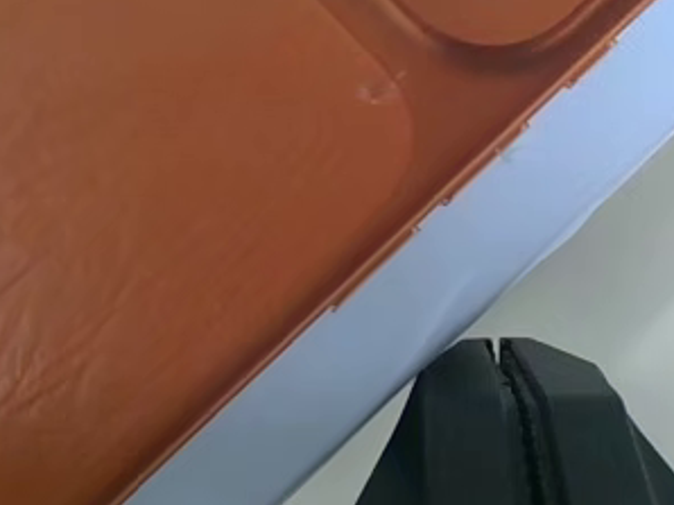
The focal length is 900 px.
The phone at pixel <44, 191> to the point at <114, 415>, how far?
1.0 inches

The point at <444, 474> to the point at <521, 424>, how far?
0.6 inches

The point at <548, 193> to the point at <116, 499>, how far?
2.1 inches

